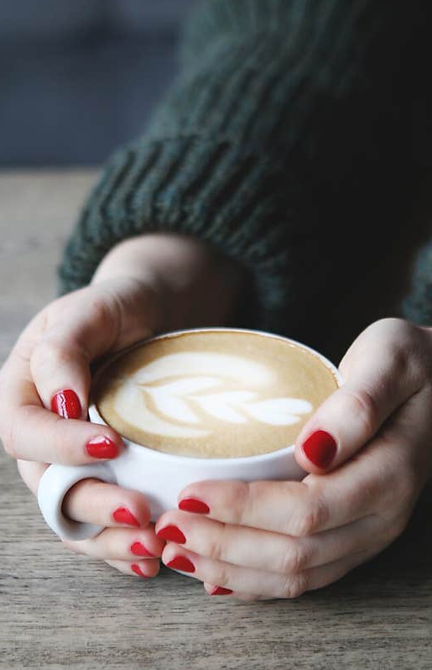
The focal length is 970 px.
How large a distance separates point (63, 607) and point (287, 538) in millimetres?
102

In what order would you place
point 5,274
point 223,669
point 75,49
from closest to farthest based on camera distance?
1. point 223,669
2. point 5,274
3. point 75,49

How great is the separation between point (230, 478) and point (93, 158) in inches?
42.5

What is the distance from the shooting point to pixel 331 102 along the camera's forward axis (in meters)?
0.71

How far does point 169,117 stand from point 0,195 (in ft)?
0.75

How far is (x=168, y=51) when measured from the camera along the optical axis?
54.3 inches

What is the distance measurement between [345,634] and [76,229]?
11.5 inches

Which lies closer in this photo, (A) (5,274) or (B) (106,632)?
(B) (106,632)

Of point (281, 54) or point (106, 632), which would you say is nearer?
point (106, 632)

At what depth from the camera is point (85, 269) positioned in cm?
59

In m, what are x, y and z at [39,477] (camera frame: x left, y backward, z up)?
(0.08, -0.45, -0.06)

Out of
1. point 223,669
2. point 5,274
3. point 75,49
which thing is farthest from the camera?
point 75,49

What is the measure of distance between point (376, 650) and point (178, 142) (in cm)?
33

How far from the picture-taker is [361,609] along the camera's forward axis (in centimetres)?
43

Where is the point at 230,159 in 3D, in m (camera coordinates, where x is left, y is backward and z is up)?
(-0.01, -0.59, 0.11)

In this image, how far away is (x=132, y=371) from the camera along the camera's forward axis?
1.49 ft

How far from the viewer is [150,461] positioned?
0.40 metres

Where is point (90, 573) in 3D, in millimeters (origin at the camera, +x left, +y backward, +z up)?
(56, -449, -106)

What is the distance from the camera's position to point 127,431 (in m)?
0.41

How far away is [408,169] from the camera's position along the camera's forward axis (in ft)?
2.58

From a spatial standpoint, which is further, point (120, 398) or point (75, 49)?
point (75, 49)

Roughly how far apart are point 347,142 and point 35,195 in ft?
0.96

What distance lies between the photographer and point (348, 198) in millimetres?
696
